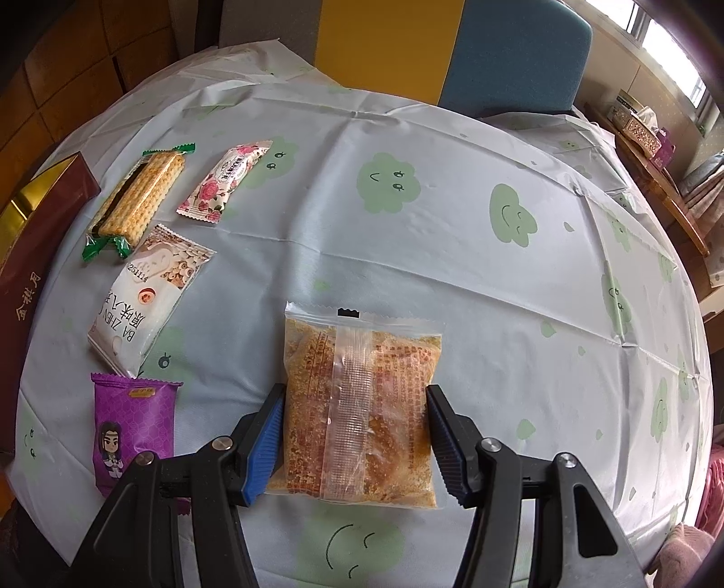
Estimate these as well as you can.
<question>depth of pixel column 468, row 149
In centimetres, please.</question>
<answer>Maybe 20.6 centimetres.</answer>
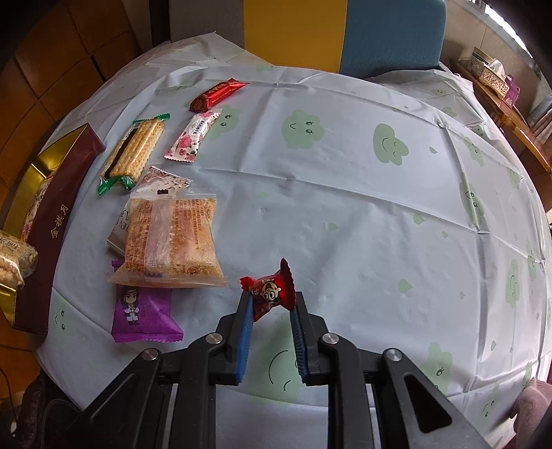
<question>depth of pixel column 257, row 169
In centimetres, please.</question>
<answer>Maybe 17.8 centimetres.</answer>
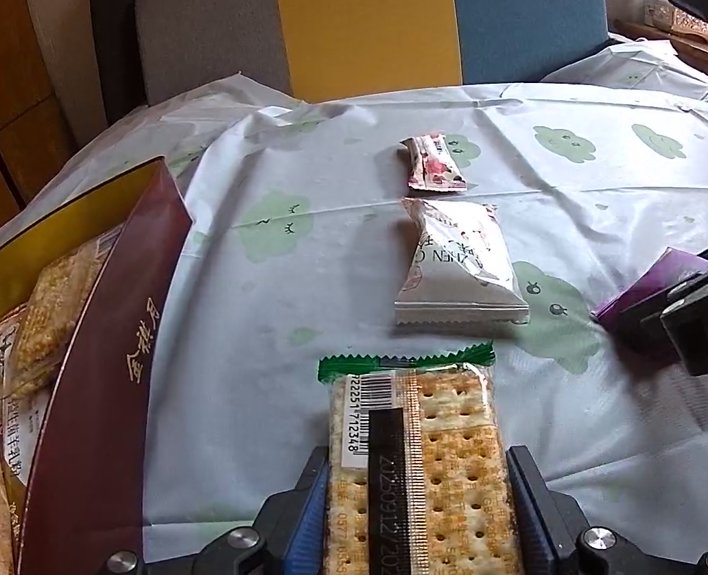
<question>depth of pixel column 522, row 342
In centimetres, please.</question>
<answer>Maybe 14.7 centimetres.</answer>
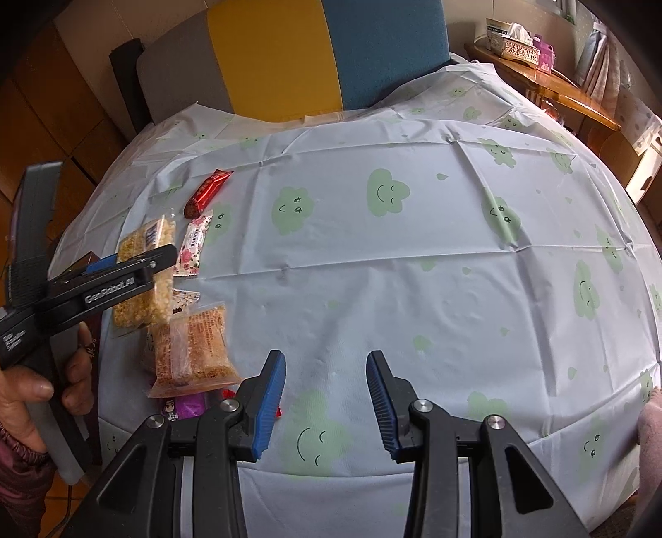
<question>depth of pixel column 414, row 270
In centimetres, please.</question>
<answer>Maybe 19.8 centimetres.</answer>
